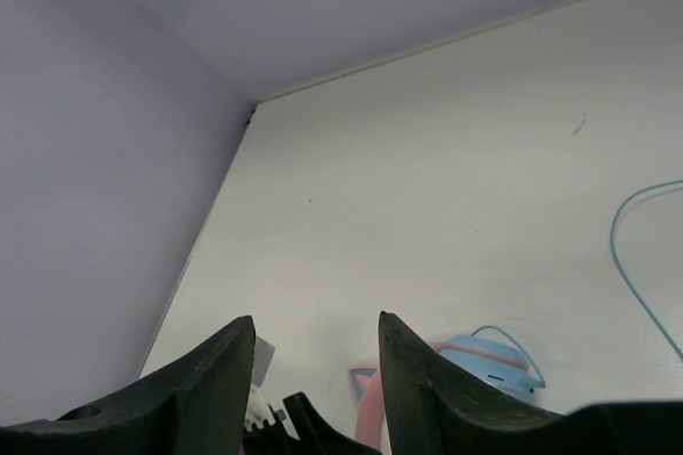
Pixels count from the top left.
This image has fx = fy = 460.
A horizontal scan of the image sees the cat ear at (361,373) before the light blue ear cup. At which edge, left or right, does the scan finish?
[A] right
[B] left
A
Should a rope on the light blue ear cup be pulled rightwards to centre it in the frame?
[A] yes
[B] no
B
